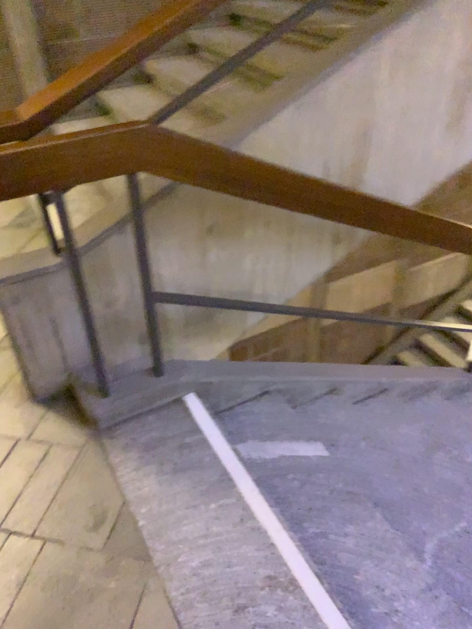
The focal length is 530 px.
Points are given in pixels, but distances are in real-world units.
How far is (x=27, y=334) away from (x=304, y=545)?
1075 mm

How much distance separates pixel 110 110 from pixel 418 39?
202cm

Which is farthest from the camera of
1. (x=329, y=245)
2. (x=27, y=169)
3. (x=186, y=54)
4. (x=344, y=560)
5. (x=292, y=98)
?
(x=186, y=54)

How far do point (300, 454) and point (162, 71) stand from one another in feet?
8.27

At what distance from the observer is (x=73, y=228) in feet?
5.63

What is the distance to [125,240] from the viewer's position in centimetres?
167

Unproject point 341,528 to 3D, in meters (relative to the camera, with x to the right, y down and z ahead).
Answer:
(0.32, 0.67, 1.60)

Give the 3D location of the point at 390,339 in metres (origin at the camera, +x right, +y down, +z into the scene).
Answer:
(0.74, 0.15, 2.50)

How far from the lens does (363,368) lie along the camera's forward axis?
2447 mm

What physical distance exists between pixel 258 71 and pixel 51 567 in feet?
8.40

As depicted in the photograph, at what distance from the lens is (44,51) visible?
3.36m

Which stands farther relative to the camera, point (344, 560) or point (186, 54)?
point (186, 54)

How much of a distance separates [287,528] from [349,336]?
102cm

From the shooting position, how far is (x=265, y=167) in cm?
158

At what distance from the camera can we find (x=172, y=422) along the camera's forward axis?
5.76 ft

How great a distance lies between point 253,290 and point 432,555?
3.59 ft

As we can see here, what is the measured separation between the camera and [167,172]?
1.41 metres

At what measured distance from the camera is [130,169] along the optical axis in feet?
4.49

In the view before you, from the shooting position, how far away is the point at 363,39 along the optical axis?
1.75m

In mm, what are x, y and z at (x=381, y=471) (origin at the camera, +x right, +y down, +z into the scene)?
(545, 612, 1961)

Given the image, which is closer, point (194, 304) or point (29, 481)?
point (29, 481)

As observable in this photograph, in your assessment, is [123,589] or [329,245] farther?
[329,245]

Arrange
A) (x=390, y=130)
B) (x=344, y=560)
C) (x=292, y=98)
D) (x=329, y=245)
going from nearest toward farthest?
(x=344, y=560)
(x=292, y=98)
(x=390, y=130)
(x=329, y=245)
